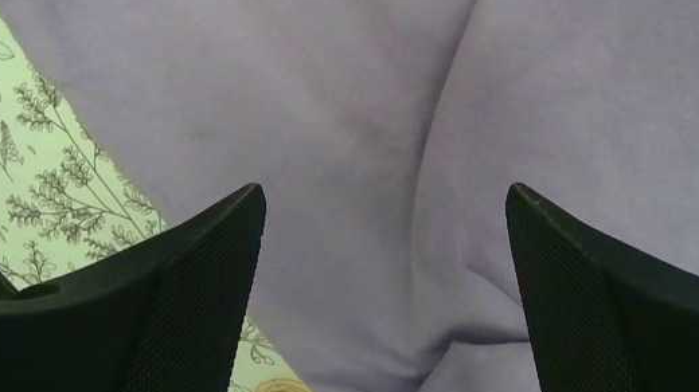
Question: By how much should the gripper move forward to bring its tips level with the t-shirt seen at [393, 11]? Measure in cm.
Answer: 8

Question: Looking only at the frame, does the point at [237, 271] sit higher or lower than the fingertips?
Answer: lower

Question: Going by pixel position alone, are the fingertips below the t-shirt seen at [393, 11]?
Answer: yes

